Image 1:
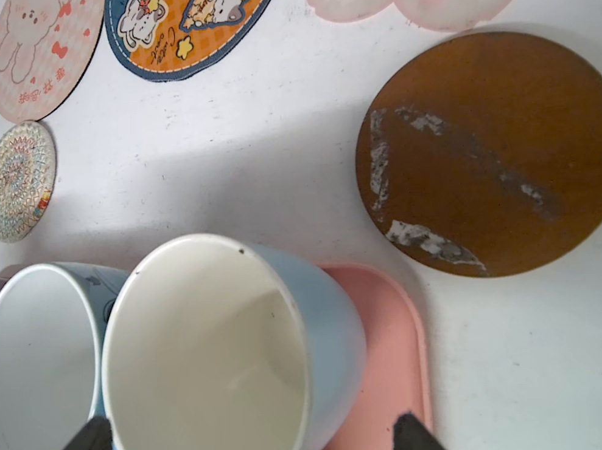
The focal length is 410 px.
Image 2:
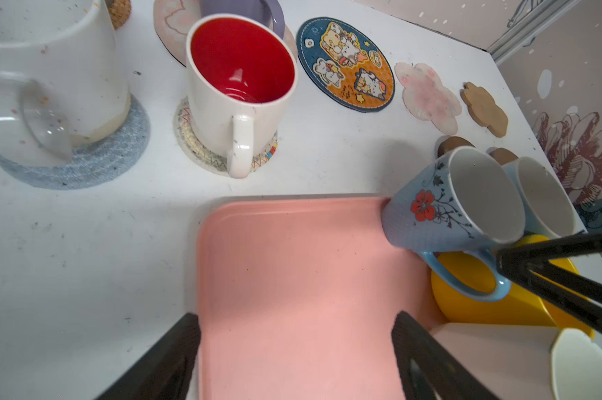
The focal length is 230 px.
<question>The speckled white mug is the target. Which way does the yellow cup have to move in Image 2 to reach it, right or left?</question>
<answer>Left.</answer>
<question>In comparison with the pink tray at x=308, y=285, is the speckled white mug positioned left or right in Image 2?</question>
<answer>Left.</answer>
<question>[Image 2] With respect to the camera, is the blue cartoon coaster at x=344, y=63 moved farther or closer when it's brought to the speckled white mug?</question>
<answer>Closer.</answer>
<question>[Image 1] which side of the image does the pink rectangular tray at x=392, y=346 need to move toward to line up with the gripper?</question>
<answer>Left.</answer>
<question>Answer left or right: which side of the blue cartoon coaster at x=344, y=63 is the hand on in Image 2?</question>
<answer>Left.</answer>
